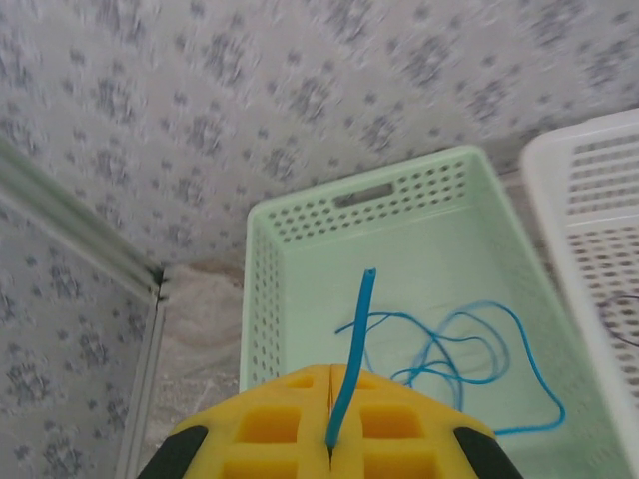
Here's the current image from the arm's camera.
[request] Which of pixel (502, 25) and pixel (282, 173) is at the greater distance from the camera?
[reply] pixel (282, 173)
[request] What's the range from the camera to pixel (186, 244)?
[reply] 21.3 in
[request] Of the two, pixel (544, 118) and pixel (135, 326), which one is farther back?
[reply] pixel (135, 326)
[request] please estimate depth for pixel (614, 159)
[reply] 13.7 in
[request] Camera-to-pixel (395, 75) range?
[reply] 14.7 in
